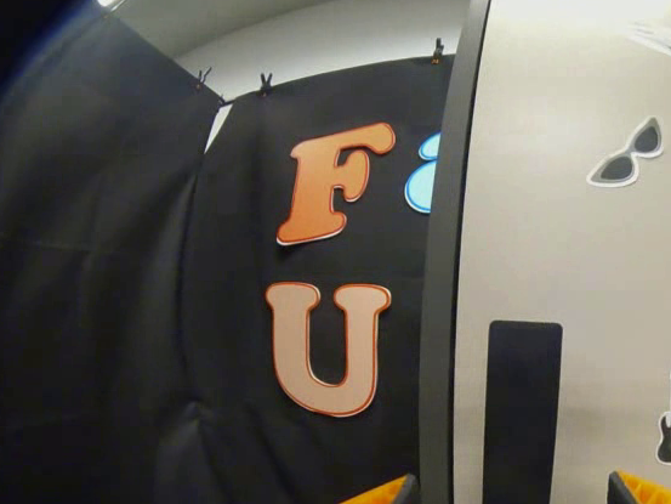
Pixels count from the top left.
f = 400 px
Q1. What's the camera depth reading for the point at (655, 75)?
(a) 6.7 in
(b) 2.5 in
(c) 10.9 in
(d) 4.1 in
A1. (a) 6.7 in

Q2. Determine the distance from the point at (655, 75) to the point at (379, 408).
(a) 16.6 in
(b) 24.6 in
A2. (b) 24.6 in

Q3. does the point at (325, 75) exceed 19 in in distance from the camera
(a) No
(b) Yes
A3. (b) Yes

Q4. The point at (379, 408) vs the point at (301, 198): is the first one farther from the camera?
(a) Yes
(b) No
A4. (b) No

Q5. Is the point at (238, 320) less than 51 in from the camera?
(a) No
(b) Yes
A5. (b) Yes

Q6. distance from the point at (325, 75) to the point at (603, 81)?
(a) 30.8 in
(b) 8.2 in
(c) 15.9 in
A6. (a) 30.8 in

